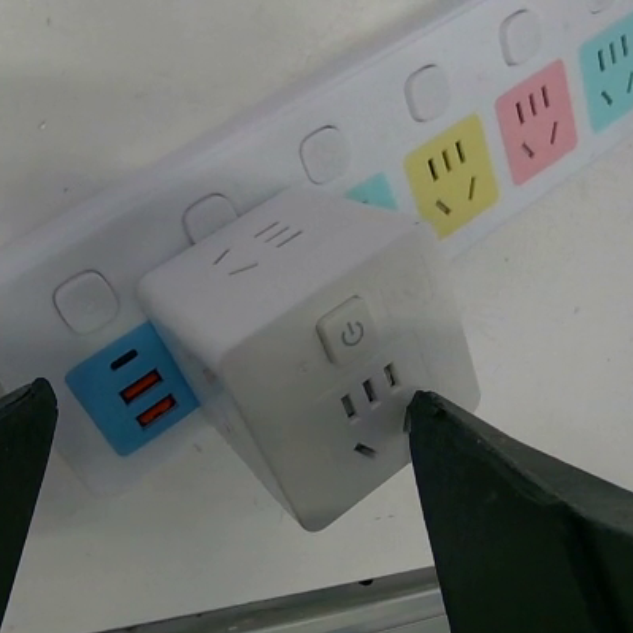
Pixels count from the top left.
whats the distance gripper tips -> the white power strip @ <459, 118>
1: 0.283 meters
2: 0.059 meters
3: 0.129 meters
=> 3
